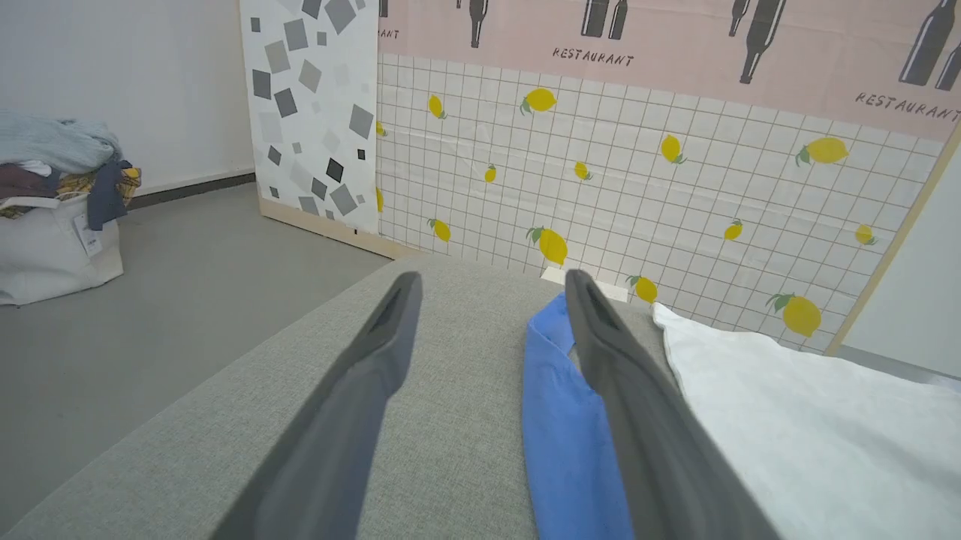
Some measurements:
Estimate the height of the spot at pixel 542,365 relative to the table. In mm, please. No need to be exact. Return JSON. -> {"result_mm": 22}
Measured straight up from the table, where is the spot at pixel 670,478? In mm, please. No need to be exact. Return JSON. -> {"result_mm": 160}
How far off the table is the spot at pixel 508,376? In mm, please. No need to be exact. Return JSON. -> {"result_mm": 0}
